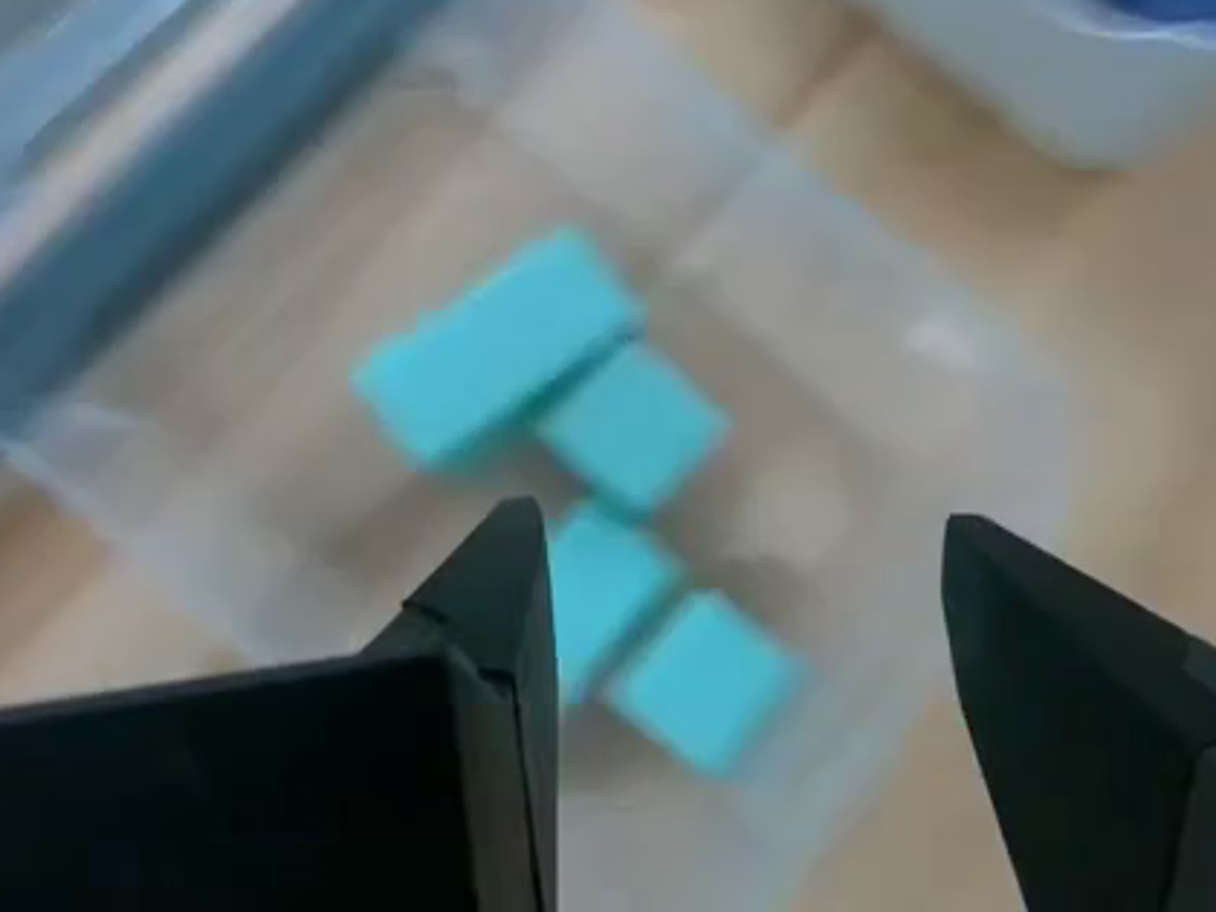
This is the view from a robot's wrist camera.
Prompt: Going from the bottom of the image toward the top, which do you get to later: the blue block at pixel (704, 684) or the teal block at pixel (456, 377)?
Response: the teal block

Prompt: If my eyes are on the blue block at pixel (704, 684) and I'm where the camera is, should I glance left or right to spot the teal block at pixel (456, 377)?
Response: left

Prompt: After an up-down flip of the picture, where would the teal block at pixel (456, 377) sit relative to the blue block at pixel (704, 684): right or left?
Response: left

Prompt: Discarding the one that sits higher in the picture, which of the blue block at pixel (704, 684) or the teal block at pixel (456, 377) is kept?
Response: the blue block

